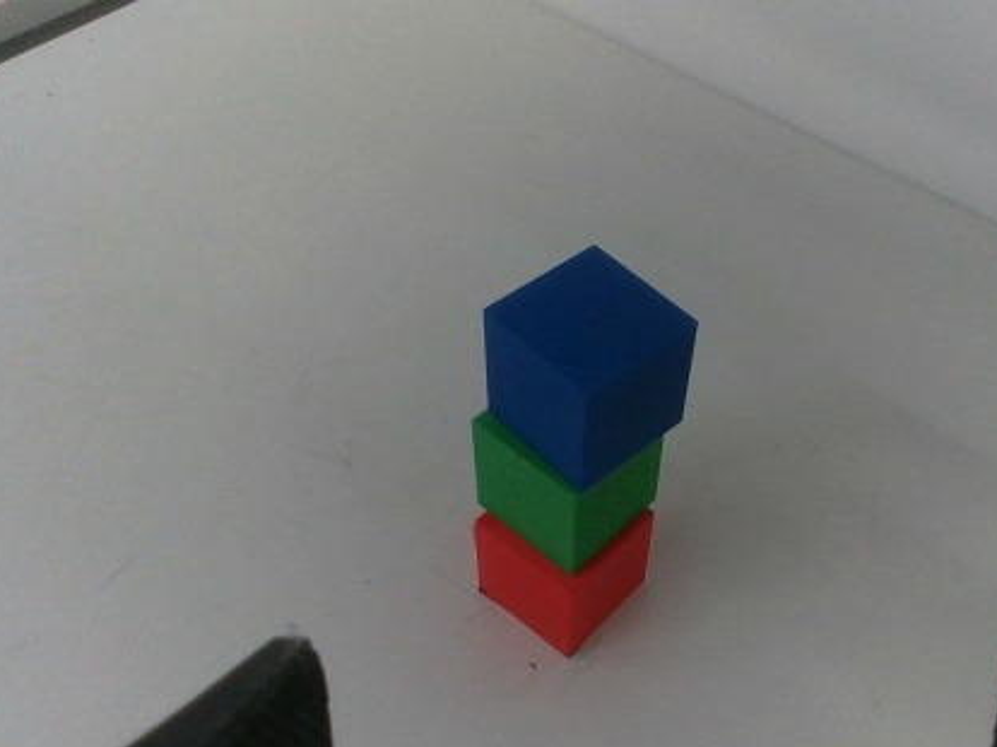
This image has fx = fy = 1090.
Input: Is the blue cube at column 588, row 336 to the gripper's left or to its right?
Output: Left
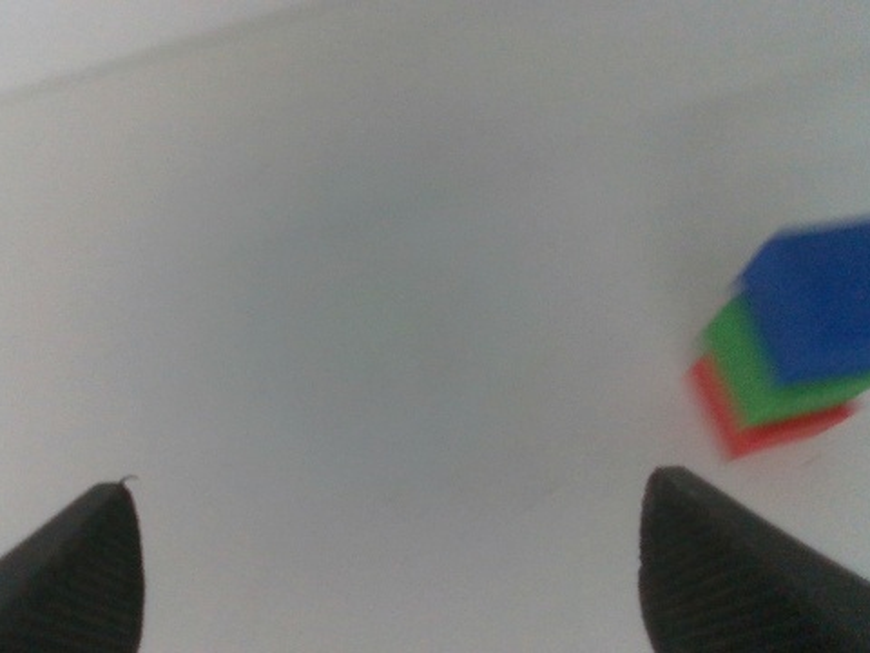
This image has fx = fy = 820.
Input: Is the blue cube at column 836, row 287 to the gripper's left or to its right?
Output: Right
